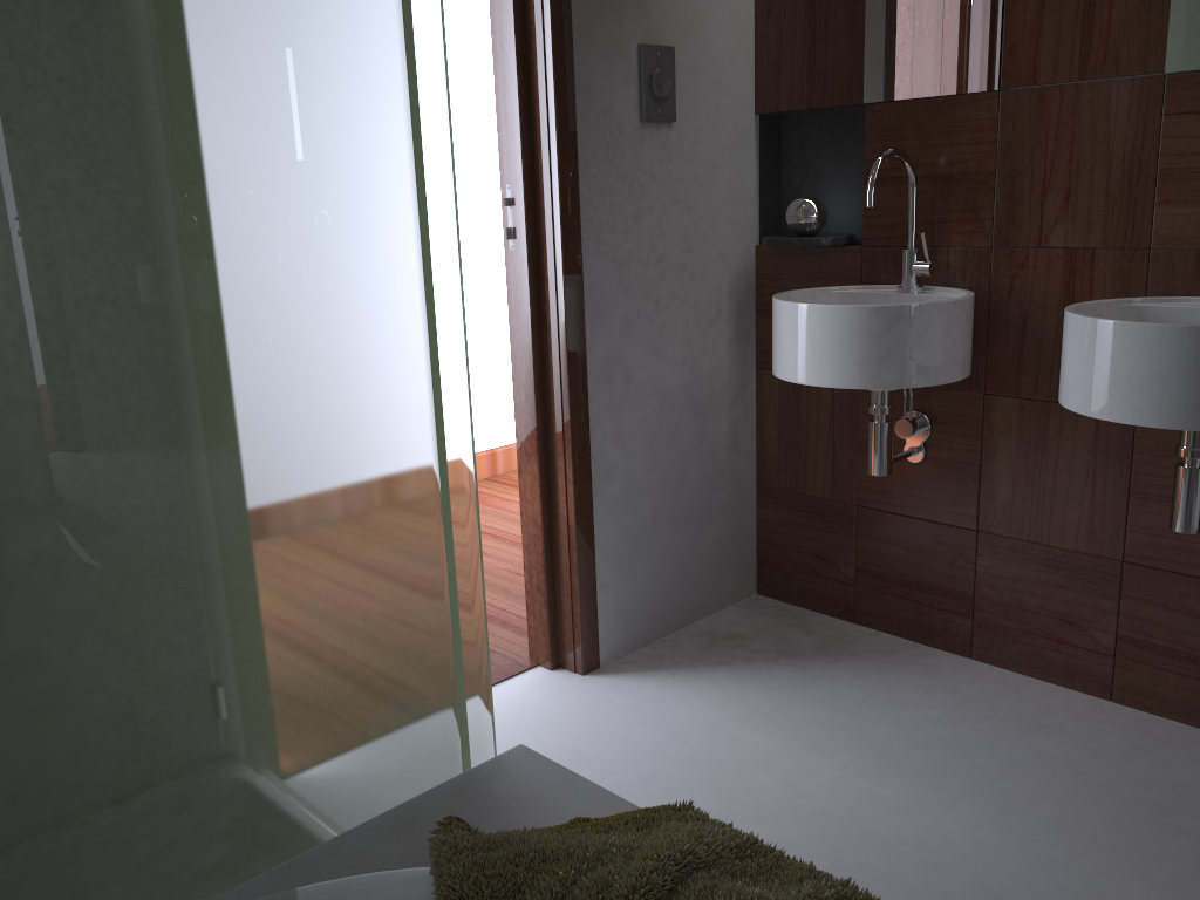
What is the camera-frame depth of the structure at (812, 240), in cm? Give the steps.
Edges: (760, 241), (852, 240)
Actual span parallel to the image plane ≈ 22.5 cm
Apparent span = √((852 - 760)² + (241 - 240)²) = 92 px
Focal length ≈ 1040 px
Depth = focal length · actual span / apparent span = 1040 · 22.5 / 92 = 254.3 cm
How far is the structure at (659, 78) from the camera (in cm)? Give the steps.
Edges: (656, 44), (657, 122)
Actual span parallel to the image plane ≈ 17.3 cm
Apparent span = √((657 - 656)² + (122 - 44)²) = 78 px
Depth = focal length · actual span / apparent span = 1040 · 17.3 / 78 = 230.7 cm
